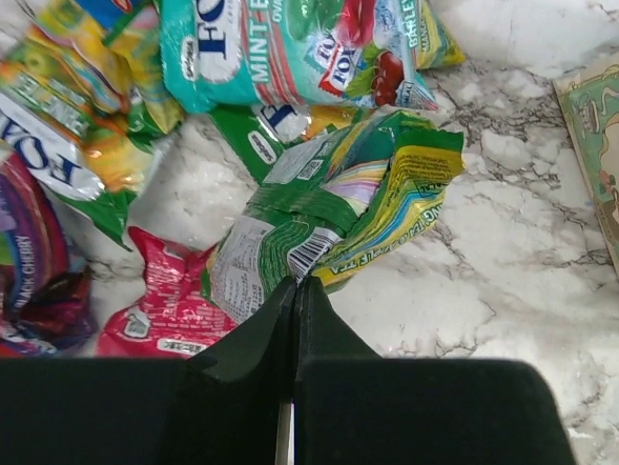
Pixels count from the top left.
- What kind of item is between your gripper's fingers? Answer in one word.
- Packet
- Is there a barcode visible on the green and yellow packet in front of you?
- Yes, there is.
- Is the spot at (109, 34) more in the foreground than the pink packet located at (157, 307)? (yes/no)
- Yes.
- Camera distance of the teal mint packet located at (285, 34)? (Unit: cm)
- Approx. 21.4cm.
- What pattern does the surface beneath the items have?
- It has a white marble pattern with dark grey veins.
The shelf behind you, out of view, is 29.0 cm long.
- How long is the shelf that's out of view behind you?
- 29.0 cm
